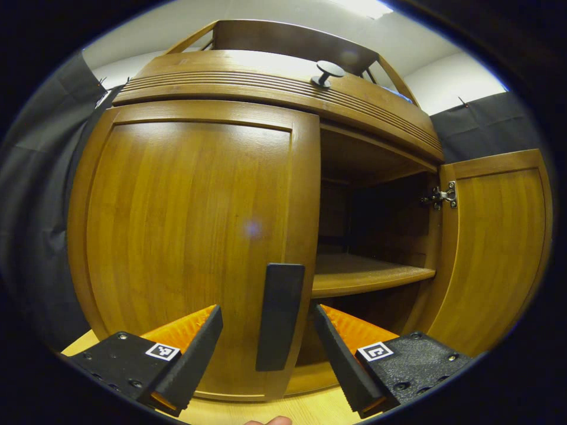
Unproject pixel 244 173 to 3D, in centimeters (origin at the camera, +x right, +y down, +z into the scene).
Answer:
(-3.6, -4.1, 16.9)

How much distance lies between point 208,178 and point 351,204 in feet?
1.639

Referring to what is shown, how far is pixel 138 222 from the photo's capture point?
5.43 inches

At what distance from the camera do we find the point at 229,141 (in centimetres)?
16.6

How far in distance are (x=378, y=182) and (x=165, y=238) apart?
46.9 centimetres

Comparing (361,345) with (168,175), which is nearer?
(361,345)

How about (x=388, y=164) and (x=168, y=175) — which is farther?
(x=388, y=164)

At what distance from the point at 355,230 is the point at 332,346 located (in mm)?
508

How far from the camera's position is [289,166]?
0.180 metres

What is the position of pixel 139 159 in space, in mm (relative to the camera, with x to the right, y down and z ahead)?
(-141, -62, 140)

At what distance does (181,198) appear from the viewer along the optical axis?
15.2cm

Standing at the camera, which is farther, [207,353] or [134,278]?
[134,278]

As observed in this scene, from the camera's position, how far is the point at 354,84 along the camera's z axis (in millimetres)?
225

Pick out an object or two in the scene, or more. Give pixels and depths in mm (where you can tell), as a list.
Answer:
- bare shelf (366, 274): 268 mm
- dark knob (328, 69)
- wooden shoe cabinet (260, 88): 176 mm

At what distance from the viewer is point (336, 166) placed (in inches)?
15.36

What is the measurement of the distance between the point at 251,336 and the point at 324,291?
0.101 meters

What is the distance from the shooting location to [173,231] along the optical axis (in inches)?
5.82

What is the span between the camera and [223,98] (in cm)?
17.0
